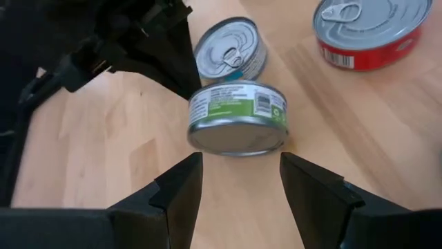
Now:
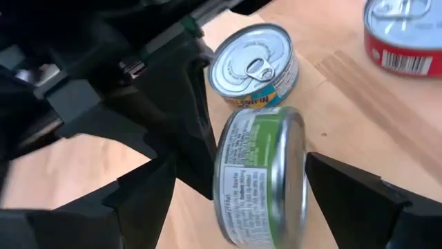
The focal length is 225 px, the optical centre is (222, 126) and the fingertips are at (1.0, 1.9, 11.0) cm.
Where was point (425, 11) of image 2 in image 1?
[356, 18]
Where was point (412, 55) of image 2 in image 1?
[341, 54]
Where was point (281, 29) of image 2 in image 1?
[252, 23]
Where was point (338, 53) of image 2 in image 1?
[298, 46]
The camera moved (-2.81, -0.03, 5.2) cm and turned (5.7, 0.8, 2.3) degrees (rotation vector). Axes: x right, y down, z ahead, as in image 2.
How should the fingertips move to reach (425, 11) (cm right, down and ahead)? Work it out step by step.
Match in image 1: (356, 18)
Lens distortion: small
Without the rotation = (356, 18) rotated by (-5.7, -0.8, -2.3) degrees = (343, 40)
Shift in x = 343 - 425 = -82 px
Pixels from centre = 343 - 222 = 121 px
Depth = (focal length * move right - pixels from centre * move ahead) / shift = (225 * (-2.81) - 121 * 5.2) / (-82) = (-632.25 - 629.2) / (-82) = -1261.45 / (-82) = 15.4 cm
Right of the camera ≈ 14.1 cm
Down from the camera ≈ -8.0 cm
From the fingertips = (right, down, depth) - fingertips = (14.1, -8.0, 15.4) - (1.0, 1.9, 11.0) = (13.1, -9.9, 4.4) cm
Would the fingertips close on that exact spot? no
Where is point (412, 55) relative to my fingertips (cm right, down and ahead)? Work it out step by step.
Match in image 1: (341, 54)
Lens distortion: small
Without the rotation = (341, 54) rotated by (-5.7, -0.8, -2.3) degrees = (331, 74)
Shift in x = 331 - 412 = -81 px
Pixels from centre = 331 - 222 = 109 px
Depth = (focal length * move right - pixels from centre * move ahead) / shift = (225 * (-2.81) - 109 * 5.2) / (-81) = (-632.25 - 566.8) / (-81) = -1199.05 / (-81) = 14.8 cm
Right of the camera ≈ 12.7 cm
Down from the camera ≈ -4.7 cm
From the fingertips = (right, down, depth) - fingertips = (12.7, -4.7, 14.8) - (1.0, 1.9, 11.0) = (11.7, -6.6, 3.8) cm
Would the fingertips close on that exact spot? no
